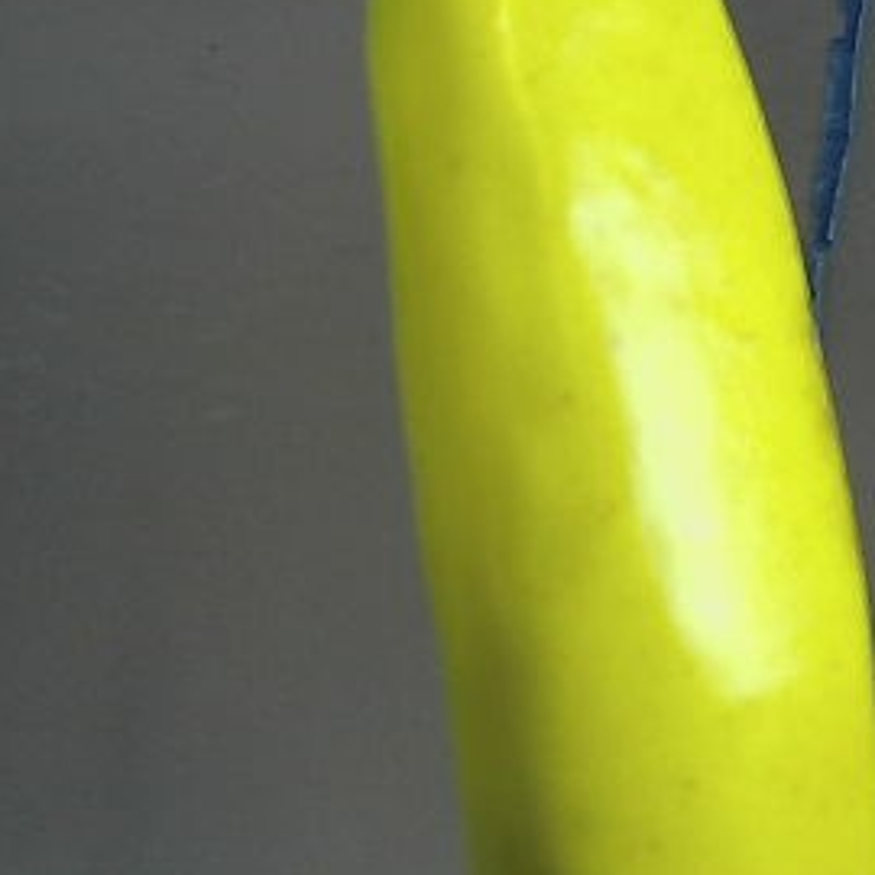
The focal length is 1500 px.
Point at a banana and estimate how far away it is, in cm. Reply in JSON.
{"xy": [627, 478], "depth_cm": 11.1}
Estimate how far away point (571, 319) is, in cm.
11.2
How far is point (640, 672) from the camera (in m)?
0.110
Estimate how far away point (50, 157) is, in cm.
51.3
